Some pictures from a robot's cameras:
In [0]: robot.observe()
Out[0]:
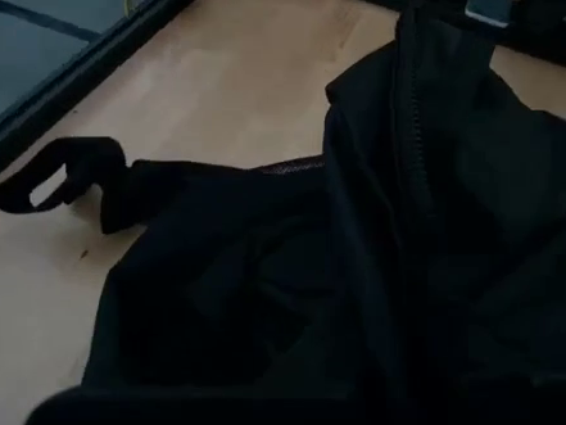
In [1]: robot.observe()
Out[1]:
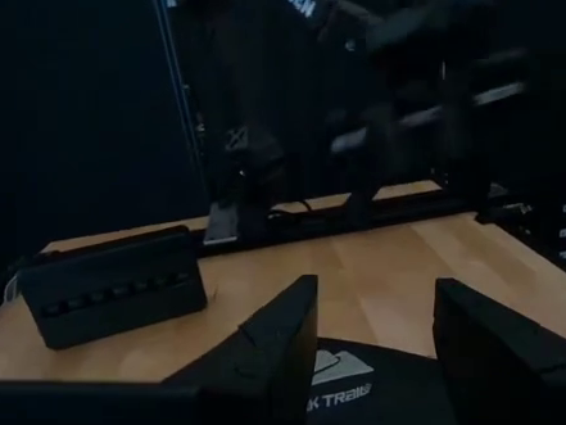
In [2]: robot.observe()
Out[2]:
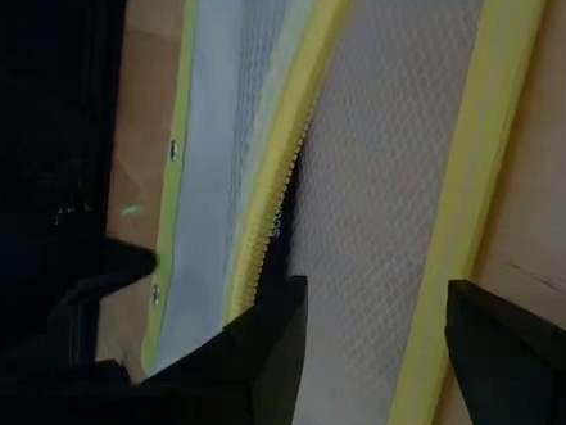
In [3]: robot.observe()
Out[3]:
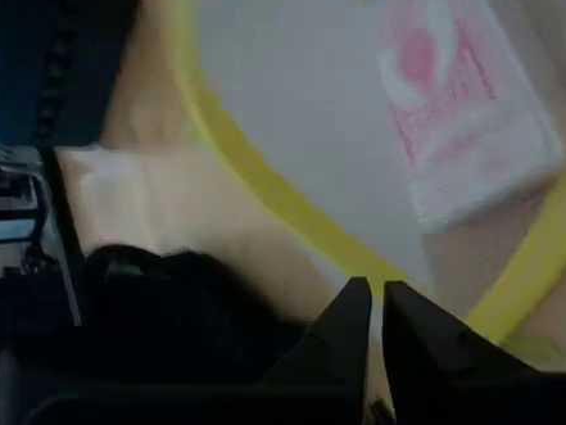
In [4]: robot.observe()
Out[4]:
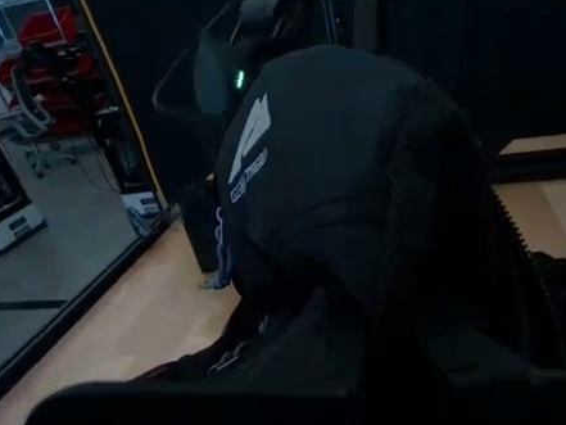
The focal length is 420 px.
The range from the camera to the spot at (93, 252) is 2.836m.
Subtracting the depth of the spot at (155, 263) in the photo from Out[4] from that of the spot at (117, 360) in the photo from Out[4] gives -0.173m.
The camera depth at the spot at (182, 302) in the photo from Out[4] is 0.557m.
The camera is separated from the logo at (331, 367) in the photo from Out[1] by 0.199m.
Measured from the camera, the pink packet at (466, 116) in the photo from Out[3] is 0.168m away.
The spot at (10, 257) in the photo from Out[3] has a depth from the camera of 3.510m.
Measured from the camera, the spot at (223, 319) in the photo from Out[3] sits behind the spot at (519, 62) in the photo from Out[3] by 0.087m.
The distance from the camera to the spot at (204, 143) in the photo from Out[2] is 0.259m.
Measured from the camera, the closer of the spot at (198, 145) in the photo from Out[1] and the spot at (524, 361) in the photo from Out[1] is the spot at (524, 361) in the photo from Out[1].
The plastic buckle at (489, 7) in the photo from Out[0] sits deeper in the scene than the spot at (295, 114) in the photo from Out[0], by 0.096m.
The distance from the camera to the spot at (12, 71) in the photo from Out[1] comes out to 1.160m.
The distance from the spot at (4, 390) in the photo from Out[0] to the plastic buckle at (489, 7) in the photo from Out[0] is 0.573m.
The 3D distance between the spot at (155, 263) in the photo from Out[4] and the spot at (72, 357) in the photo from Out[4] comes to 0.183m.
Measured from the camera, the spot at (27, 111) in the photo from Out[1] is 1.194m away.
